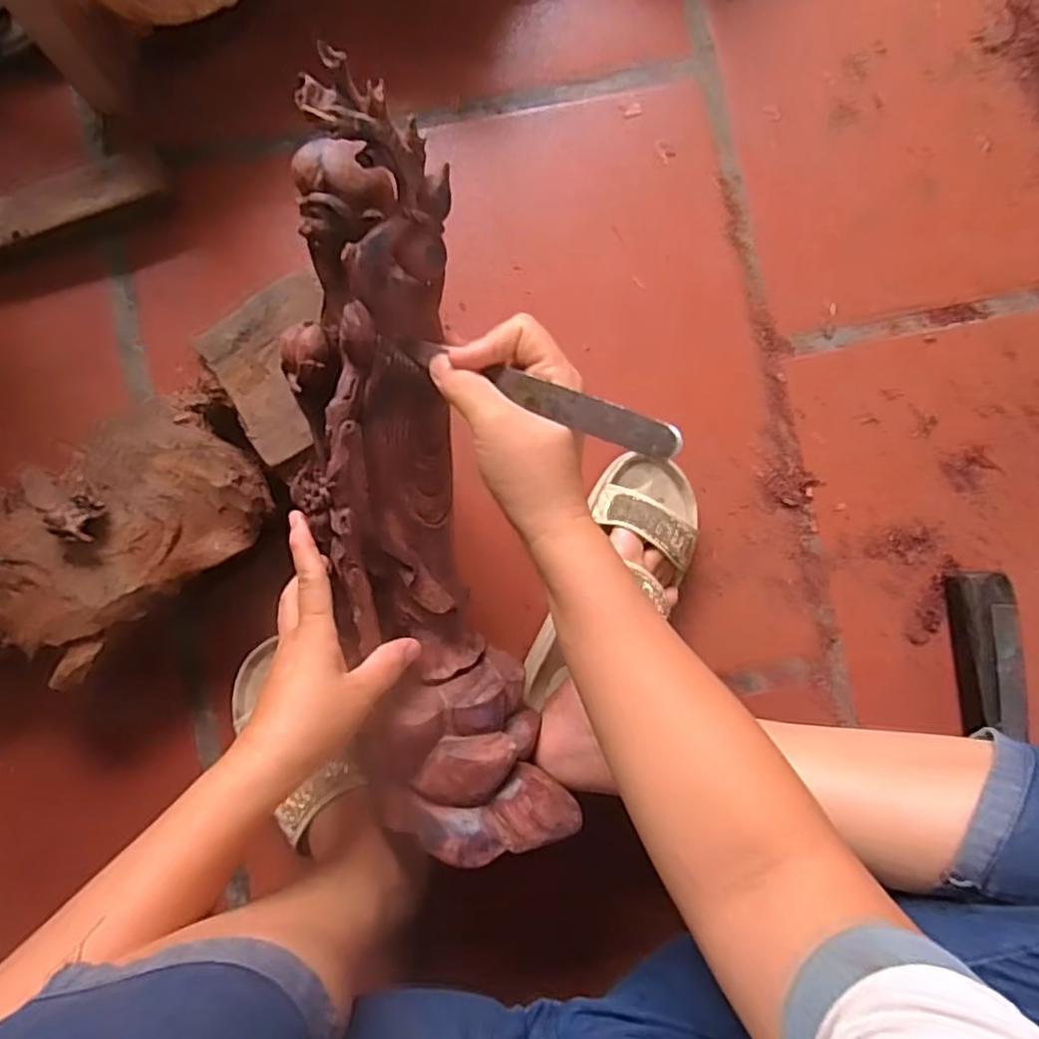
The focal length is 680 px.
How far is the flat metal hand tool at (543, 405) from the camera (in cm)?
35.8
